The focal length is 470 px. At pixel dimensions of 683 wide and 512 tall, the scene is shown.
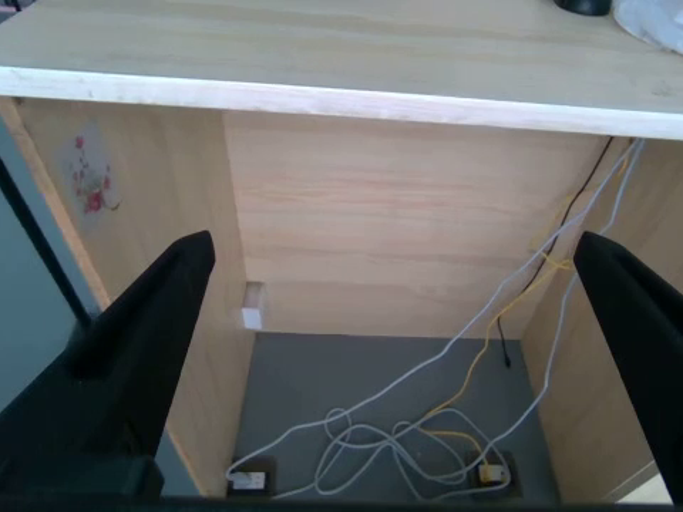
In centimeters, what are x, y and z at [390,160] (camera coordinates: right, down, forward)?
(9.5, -17.8, 90.9)

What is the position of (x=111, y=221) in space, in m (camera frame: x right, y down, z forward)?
(-0.220, -0.033, 0.478)

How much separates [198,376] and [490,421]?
2.392 ft

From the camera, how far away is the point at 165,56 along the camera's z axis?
0.320m

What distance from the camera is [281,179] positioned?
3.096 feet

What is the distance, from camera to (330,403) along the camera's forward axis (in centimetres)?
117.0

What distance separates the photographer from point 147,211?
557 mm

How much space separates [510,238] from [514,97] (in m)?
0.785

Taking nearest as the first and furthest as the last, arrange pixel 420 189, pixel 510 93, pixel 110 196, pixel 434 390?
pixel 510 93
pixel 110 196
pixel 420 189
pixel 434 390

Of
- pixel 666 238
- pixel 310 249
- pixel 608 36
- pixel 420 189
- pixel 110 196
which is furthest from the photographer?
pixel 310 249

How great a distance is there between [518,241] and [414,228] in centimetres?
23.6

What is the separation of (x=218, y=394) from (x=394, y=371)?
0.485m

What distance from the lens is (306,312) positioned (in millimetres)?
1232

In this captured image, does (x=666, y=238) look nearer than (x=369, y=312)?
Yes

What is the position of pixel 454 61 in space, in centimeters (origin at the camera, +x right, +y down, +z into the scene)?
(8.0, -13.6, 33.9)

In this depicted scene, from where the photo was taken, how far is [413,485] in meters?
1.055

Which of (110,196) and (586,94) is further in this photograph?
(110,196)

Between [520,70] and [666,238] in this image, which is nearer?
[520,70]

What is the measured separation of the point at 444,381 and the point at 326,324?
336mm

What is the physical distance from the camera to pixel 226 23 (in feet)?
1.193

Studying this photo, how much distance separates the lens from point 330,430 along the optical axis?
112.9 centimetres

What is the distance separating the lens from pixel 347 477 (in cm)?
106.1

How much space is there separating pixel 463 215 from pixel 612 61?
0.648 m
